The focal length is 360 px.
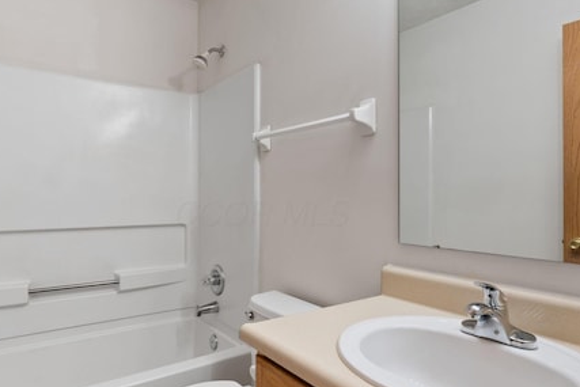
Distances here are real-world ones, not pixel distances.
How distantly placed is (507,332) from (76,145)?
6.84 feet

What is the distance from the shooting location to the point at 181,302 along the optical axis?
7.42 ft

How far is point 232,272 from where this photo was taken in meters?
1.98

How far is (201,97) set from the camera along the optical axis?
2.37 metres

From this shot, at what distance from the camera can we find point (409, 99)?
3.90 feet

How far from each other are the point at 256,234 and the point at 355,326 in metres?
1.03

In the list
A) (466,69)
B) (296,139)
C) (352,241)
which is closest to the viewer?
(466,69)

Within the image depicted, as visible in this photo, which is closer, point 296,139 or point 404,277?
point 404,277

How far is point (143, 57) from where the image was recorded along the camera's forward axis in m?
2.22

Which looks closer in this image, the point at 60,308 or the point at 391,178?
the point at 391,178

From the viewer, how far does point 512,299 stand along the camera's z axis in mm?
895

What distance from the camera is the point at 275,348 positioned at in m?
0.75

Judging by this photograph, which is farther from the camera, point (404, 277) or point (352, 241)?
point (352, 241)

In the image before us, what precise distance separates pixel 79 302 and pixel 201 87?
1.51 m

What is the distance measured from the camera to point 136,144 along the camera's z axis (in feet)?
7.04

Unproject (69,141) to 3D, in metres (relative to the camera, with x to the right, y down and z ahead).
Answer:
(-1.22, -0.28, 1.92)

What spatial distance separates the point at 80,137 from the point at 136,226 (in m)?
0.59

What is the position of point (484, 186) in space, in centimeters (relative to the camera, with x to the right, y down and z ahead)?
(52, -2, 102)

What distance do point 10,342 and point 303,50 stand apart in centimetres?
203

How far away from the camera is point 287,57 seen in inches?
65.8

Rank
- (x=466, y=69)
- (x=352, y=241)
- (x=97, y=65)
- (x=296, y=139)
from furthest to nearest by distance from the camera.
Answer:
1. (x=97, y=65)
2. (x=296, y=139)
3. (x=352, y=241)
4. (x=466, y=69)

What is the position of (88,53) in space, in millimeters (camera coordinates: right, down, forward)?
(-1159, -799, 2027)

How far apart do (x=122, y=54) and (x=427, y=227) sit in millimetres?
1981
